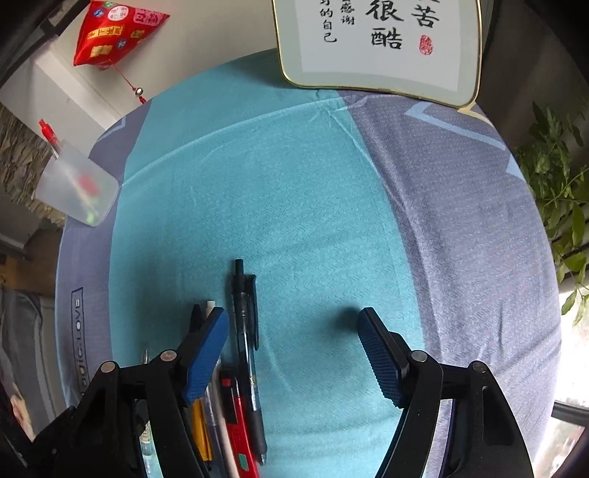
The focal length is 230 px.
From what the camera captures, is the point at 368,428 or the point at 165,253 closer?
the point at 368,428

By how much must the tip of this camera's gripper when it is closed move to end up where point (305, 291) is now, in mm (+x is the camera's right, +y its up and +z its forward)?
(6, 13, 3)

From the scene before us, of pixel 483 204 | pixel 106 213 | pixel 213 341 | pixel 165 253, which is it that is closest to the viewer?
pixel 213 341

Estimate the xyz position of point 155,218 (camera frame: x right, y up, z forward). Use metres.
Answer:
(-0.121, 0.029, 0.174)

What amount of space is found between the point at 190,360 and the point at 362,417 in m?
0.102

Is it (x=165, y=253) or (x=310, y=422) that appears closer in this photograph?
(x=310, y=422)

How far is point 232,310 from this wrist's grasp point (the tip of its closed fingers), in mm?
41

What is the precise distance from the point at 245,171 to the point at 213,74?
21.3 centimetres

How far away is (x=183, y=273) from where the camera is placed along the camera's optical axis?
152 millimetres

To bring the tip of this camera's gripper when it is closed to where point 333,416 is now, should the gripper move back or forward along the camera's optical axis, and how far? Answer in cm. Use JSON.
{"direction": "back", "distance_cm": 2.3}

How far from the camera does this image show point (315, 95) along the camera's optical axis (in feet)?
0.572

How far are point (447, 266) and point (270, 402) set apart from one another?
138 mm

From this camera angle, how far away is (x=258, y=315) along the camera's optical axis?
0.134m

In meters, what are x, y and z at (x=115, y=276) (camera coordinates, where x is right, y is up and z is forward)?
(-0.170, -0.024, 0.168)

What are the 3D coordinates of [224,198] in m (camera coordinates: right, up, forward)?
(-0.051, 0.040, 0.162)

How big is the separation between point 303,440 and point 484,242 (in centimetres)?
17.6

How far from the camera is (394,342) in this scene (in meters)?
0.081

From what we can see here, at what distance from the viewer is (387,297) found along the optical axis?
12.1cm

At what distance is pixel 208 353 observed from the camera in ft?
0.277

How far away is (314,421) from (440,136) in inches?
8.99

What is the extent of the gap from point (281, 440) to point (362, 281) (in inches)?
4.52

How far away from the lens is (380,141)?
5.90 inches

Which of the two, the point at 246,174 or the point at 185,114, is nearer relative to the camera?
the point at 246,174

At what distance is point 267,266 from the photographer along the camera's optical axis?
141 mm

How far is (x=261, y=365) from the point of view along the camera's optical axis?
12.4 cm

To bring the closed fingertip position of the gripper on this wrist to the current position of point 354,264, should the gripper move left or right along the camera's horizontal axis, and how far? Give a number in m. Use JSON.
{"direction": "right", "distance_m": 0.035}

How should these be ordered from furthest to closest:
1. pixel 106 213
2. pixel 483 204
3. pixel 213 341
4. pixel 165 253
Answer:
1. pixel 106 213
2. pixel 165 253
3. pixel 483 204
4. pixel 213 341
